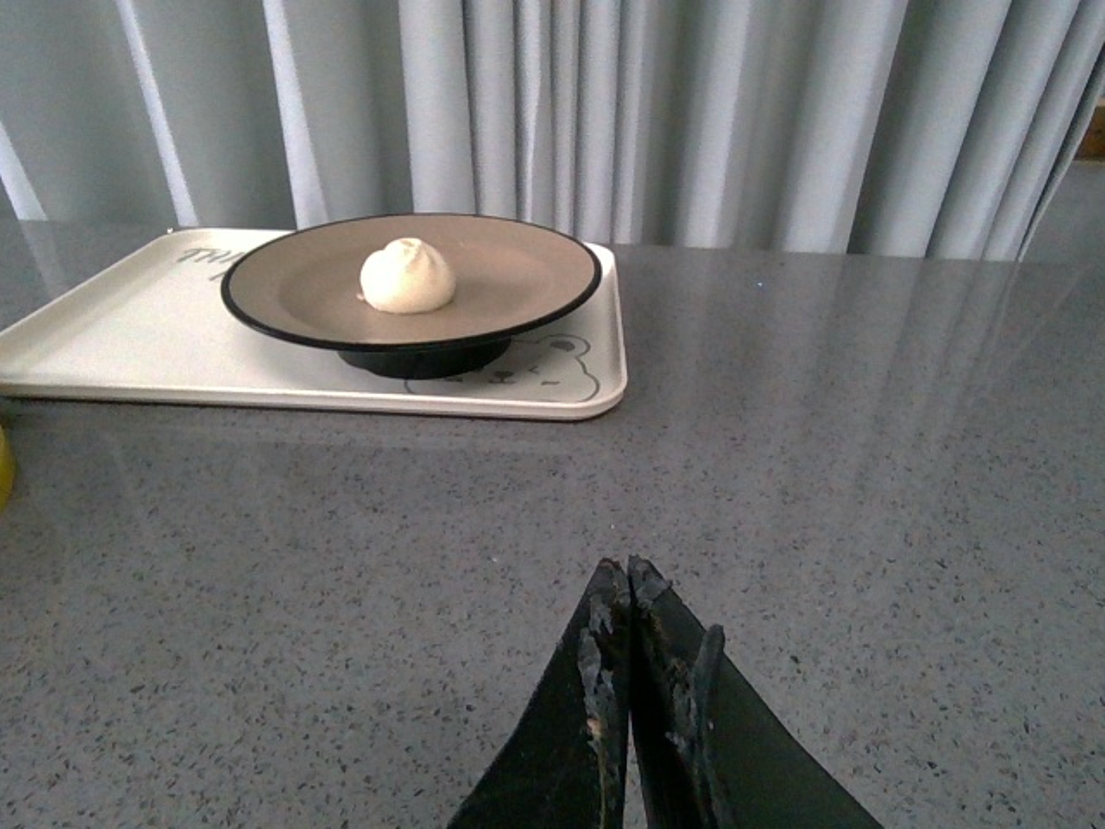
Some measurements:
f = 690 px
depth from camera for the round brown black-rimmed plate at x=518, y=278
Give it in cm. Approximately 48 centimeters.
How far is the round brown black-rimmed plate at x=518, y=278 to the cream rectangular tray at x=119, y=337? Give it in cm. Approximately 27 centimeters.
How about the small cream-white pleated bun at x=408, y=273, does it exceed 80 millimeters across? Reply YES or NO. NO.
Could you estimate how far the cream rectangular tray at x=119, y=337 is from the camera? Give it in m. Approximately 0.46 meters.
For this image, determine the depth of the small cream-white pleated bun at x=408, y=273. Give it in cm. Approximately 42 centimeters.
